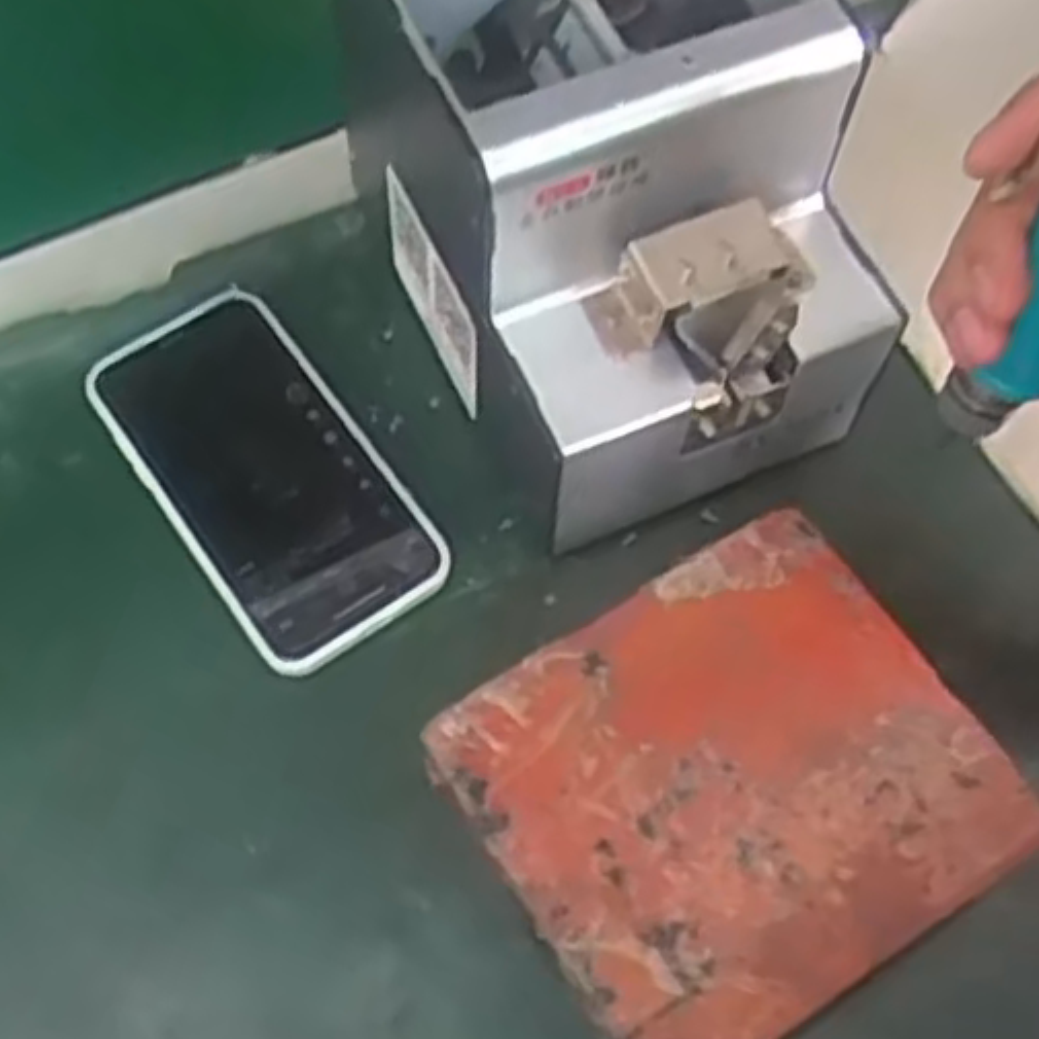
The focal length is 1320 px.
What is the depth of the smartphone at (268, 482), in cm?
47.6
